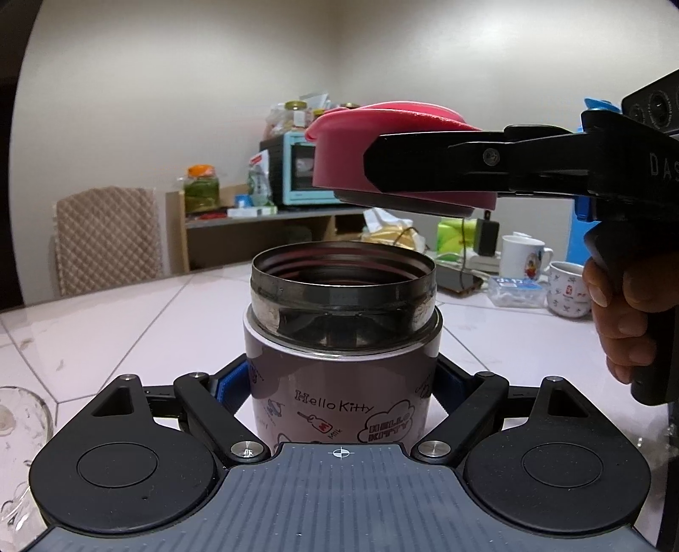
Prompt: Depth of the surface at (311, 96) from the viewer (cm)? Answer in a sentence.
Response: The surface at (311, 96) has a depth from the camera of 150.9 cm.

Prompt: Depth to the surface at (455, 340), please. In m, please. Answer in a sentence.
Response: Looking through the camera, the surface at (455, 340) is about 0.345 m away.

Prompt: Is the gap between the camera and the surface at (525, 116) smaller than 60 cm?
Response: No.

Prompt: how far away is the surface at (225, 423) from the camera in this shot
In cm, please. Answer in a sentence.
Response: The distance between the lens and the surface at (225, 423) is 7.3 cm.

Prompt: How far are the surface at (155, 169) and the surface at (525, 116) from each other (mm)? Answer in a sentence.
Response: The Euclidean distance from the surface at (155, 169) to the surface at (525, 116) measures 1501 mm.

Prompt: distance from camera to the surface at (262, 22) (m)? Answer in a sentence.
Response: The estimated depth of the surface at (262, 22) from the camera is 1.244 m.

